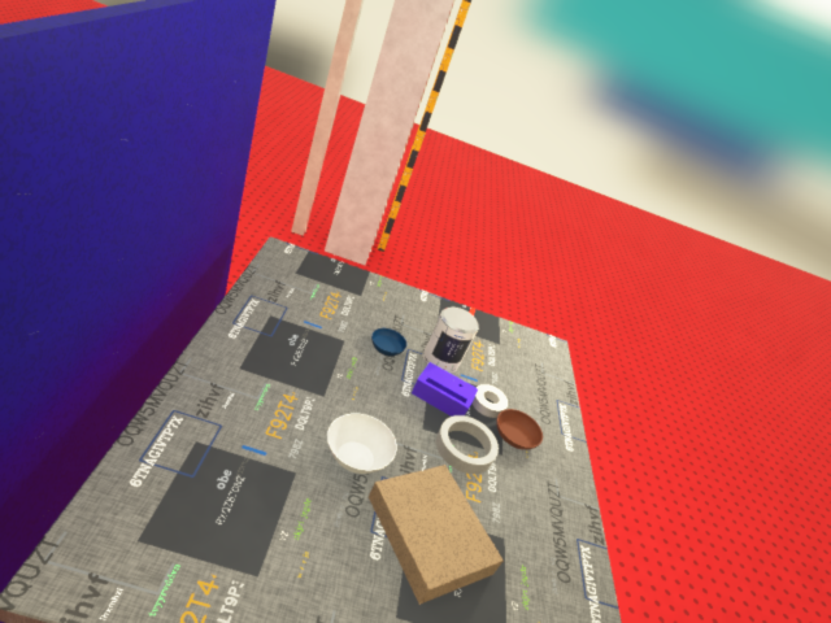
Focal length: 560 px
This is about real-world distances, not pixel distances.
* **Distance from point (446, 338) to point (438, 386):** 9.0 cm
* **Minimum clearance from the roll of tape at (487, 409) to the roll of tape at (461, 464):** 5.0 cm
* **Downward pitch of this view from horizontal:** 33 deg
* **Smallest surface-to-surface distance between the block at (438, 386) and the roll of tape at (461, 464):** 0.9 cm
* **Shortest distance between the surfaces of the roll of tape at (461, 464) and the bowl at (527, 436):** 2.0 cm
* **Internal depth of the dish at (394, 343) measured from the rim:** 1.4 cm
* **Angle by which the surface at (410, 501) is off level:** 0 deg
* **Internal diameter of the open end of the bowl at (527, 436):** 8.2 cm
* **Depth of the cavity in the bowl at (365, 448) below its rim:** 3.7 cm
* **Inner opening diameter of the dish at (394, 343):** 6.8 cm
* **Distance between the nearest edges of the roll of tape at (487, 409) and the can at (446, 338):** 5.6 cm
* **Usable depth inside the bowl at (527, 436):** 1.9 cm
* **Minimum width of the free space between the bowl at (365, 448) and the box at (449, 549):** 1.5 cm
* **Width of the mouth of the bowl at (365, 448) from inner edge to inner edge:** 10.1 cm
